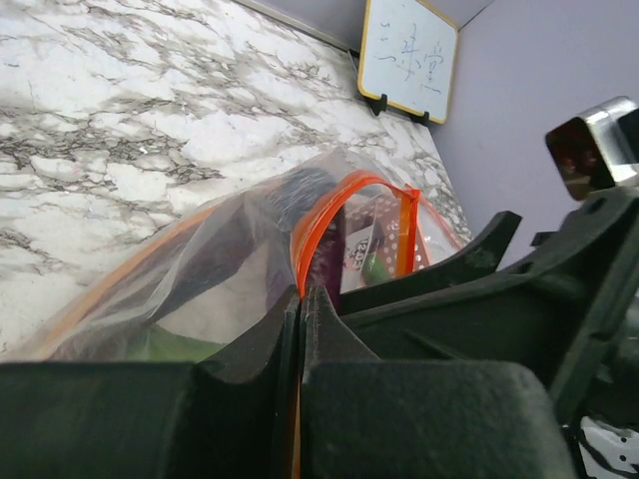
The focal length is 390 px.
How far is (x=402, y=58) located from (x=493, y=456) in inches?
32.65

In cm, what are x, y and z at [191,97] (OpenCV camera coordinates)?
(-16.1, -18.0, 47.4)

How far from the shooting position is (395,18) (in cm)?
72.2

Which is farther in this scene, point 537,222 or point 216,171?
point 537,222

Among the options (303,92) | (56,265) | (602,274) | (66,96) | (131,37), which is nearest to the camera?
(602,274)

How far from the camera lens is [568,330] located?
129 millimetres

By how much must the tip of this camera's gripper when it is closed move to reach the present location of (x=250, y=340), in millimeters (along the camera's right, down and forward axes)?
(-10, 4, -60)

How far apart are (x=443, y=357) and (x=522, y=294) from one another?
0.035m

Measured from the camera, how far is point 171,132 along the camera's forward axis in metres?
0.435

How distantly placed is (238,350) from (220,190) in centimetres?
38.4

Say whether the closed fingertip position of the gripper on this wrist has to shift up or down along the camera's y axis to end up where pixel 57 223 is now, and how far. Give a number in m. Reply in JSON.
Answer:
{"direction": "up", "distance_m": 0.037}

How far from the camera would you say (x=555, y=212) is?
0.732 m

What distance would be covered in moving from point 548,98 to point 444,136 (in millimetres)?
223

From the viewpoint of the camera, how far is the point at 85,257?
328 mm

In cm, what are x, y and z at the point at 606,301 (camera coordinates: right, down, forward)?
(8.9, 1.8, 12.2)

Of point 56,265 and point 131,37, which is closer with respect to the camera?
point 56,265

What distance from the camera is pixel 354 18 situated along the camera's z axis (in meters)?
0.749

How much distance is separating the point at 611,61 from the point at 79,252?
33.24 inches

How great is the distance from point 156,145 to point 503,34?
2.454ft

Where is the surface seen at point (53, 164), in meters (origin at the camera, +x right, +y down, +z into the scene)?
(-0.238, -0.071, 0.341)

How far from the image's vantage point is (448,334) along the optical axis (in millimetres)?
141

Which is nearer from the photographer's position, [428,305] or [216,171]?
[428,305]

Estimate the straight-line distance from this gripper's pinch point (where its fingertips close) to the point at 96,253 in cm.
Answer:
26.5

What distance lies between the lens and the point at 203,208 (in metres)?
0.408

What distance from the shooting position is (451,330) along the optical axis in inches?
5.55

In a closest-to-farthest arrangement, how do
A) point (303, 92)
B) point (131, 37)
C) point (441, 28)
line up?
point (131, 37)
point (303, 92)
point (441, 28)

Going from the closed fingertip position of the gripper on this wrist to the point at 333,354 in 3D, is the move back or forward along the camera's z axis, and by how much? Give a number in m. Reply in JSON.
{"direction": "back", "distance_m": 0.069}
